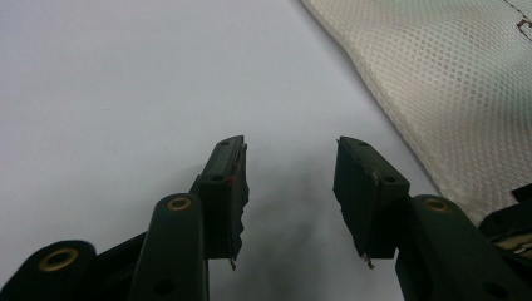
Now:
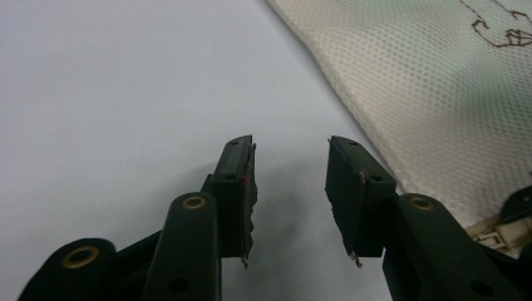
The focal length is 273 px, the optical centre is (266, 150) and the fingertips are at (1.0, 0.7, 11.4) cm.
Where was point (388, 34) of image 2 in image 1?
[427, 34]
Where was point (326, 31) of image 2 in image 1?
[363, 31]
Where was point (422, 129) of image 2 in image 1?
[462, 133]
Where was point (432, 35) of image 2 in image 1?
[474, 36]
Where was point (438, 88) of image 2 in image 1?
[480, 91]
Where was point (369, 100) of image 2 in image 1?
[406, 102]
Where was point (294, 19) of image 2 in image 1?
[329, 19]
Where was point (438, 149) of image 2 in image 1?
[479, 155]
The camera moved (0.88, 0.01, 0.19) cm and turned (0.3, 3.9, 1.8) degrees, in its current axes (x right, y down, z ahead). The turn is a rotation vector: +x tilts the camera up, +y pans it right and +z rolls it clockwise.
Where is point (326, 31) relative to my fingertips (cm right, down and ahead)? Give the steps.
In image 1: (363, 31)
Lens distortion: small
With the camera's turn undone = (363, 31) rotated by (-0.3, -3.9, -1.8) degrees = (339, 33)
Parallax in x = 339 - 326 = 13 px
Pixels from centre = 339 - 266 = 73 px
Depth = (focal length × move right - pixels from centre × move ahead) / parallax = (273 × 0.88 - 73 × 0.19) / 13 = (240.24 - 13.87) / 13 = 226.37 / 13 = 17.4 cm
Right of the camera = (x - centre x) × depth / focal length = (326 - 266) × 17.4 / 273 = 3.8 cm
Down from the camera = (y - centre y) × depth / focal length = (31 - 150) × 17.4 / 273 = -7.6 cm
Offset = (right, down, depth) - fingertips = (3.8, -7.6, 17.4) - (1.0, 0.7, 11.4) = (2.8, -8.3, 6.0) cm
Would closing now pinch that exact spot? no
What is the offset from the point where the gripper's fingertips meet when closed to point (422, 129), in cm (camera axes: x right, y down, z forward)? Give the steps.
In image 1: (462, 133)
Lens distortion: small, but the parallax is too slight for a reliable depth
Depth by eye ≈ 15.3 cm
Right of the camera = (x - centre x) × depth / focal length = (422 - 266) × 15.3 / 273 = 8.7 cm
Down from the camera = (y - centre y) × depth / focal length = (129 - 150) × 15.3 / 273 = -1.2 cm
Offset = (right, down, depth) - fingertips = (8.7, -1.2, 15.3) - (1.0, 0.7, 11.4) = (7.7, -1.9, 3.9) cm
Would closing now pinch that exact spot? no
